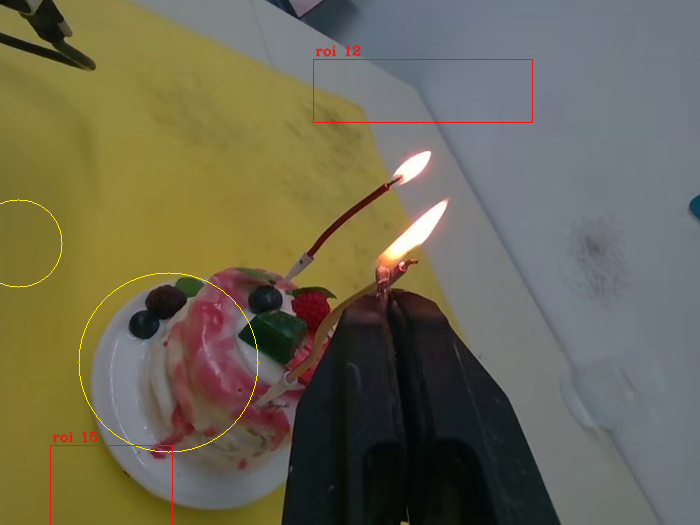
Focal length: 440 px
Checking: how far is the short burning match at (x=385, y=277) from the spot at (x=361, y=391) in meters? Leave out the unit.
0.050
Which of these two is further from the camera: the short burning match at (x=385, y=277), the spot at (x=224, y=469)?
spot at (x=224, y=469)
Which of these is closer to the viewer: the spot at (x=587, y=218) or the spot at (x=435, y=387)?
spot at (x=435, y=387)
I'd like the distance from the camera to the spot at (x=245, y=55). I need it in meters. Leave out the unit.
0.476
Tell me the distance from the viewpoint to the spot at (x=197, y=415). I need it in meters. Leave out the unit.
0.177
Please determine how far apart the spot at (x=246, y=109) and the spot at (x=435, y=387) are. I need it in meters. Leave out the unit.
0.404
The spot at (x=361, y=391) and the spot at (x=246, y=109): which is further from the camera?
spot at (x=246, y=109)
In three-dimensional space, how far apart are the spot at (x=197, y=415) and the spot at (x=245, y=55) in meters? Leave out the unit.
0.421
